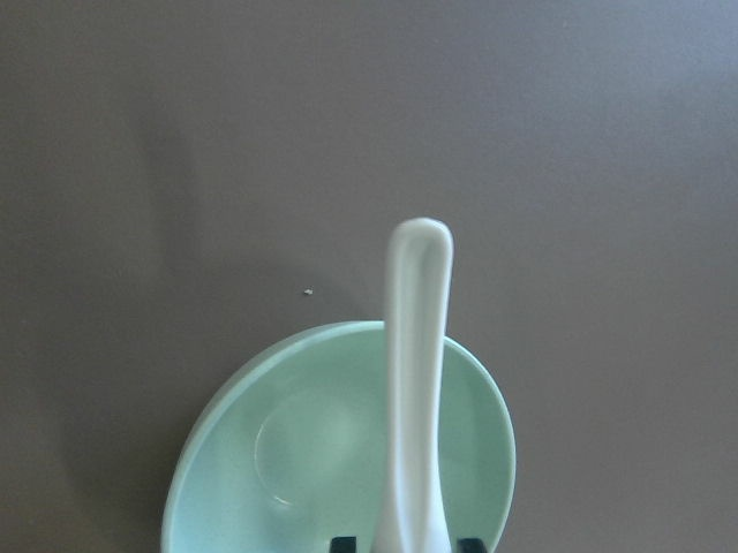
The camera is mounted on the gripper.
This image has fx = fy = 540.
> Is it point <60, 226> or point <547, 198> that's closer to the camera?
point <60, 226>
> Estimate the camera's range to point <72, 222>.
18.9 cm
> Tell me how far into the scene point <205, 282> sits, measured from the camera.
21.2 cm
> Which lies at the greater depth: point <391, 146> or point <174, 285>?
point <391, 146>
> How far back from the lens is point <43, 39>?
17.9 cm
